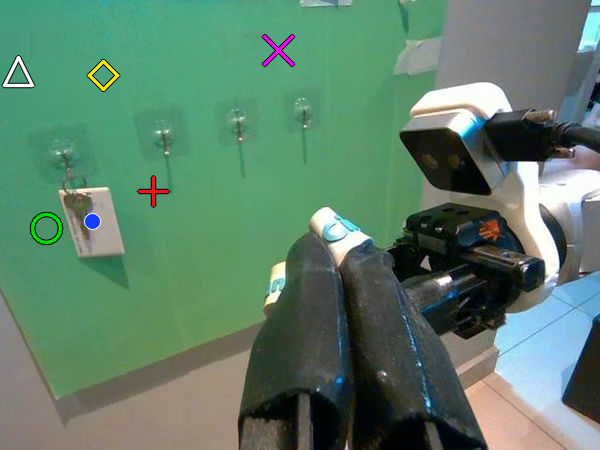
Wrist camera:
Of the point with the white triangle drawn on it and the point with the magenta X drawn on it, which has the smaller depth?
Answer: The point with the white triangle drawn on it
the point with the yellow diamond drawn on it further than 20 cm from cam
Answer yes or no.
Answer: Yes
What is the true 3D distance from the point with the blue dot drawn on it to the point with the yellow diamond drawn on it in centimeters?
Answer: 15.1 cm
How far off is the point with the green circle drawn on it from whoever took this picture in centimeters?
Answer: 40.2 cm
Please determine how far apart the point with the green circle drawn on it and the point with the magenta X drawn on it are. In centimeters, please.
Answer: 32.8 cm
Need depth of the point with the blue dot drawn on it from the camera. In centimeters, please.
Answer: 41.0 cm
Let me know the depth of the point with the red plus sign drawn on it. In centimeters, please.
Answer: 44.4 cm
